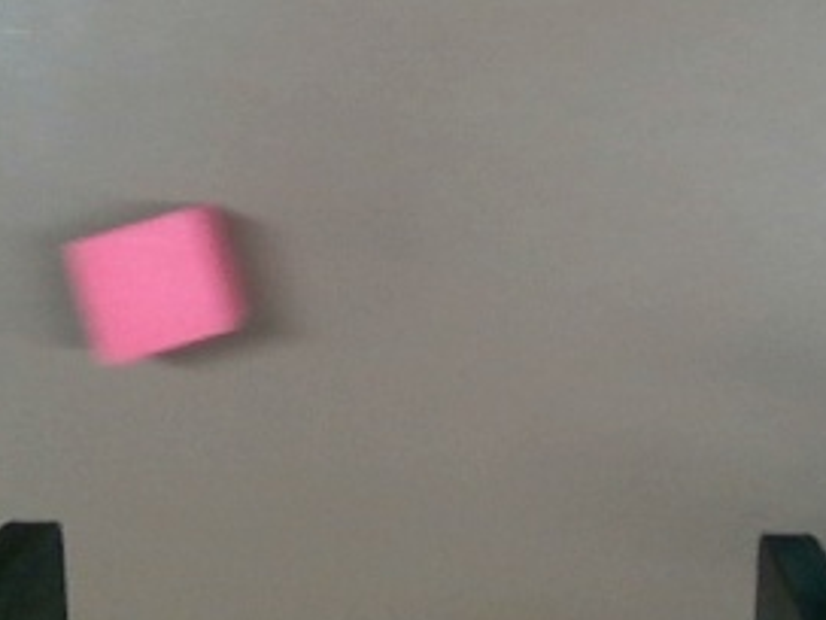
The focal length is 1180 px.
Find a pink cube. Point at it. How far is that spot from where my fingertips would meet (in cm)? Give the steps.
Where the fingertips would meet: pixel (412, 598), depth ~ 16.4 cm
Pink cube: pixel (156, 284), depth ~ 54.7 cm
Ahead = object depth - fingertip depth = 54.7 - 16.4 = 38.3 cm
Right of the fingertips ~ -14.3 cm
Down from the fingertips ~ -0.1 cm
Distance = sqrt(ahead**2 + right**2 + down**2) = sqrt(38.3**2 + (-14.3)**2 + (-0.1)**2) = 40.9 cm
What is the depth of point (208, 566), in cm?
59.9
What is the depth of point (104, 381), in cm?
59.6
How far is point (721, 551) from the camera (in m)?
0.623
